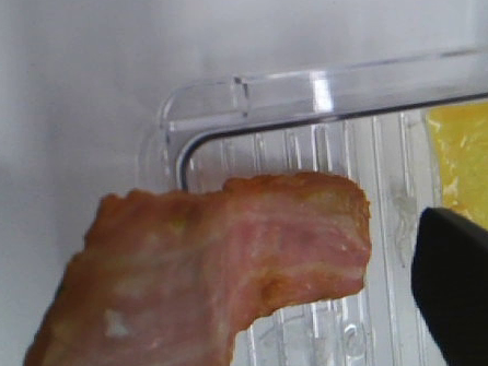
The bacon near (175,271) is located 13 millimeters from the end effector's fingertips.
